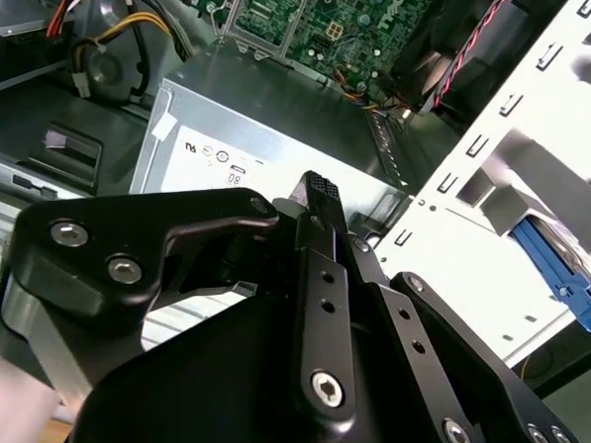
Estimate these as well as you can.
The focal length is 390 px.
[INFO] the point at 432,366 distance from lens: 8.1 cm
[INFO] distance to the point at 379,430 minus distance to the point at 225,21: -22.4 cm
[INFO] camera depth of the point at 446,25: 20.6 cm
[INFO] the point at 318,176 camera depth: 16.4 cm
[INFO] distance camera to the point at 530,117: 34.0 cm
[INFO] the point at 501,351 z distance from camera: 51.3 cm
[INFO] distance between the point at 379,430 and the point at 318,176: 11.0 cm
